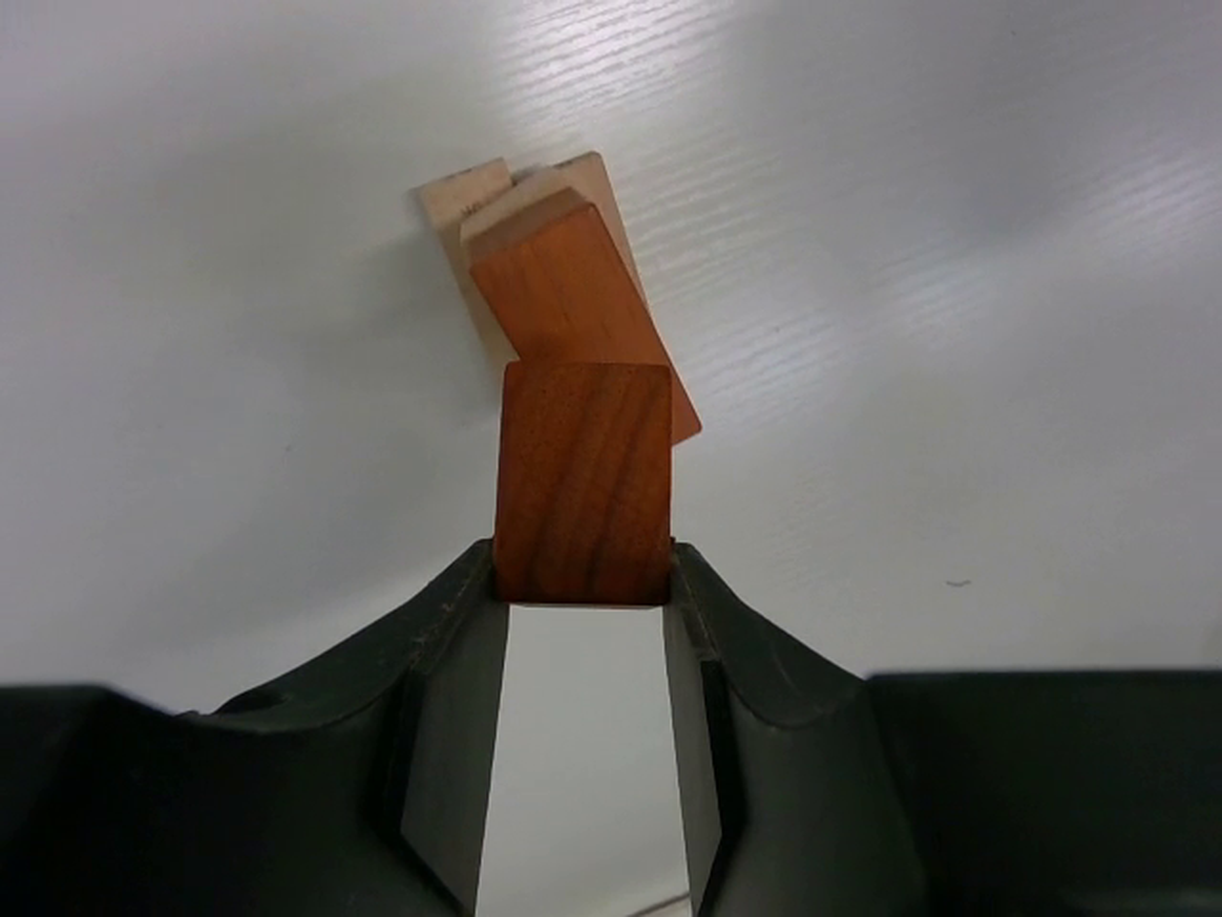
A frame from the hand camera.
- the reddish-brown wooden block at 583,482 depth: 5 inches
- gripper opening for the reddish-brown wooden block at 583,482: 1 inch
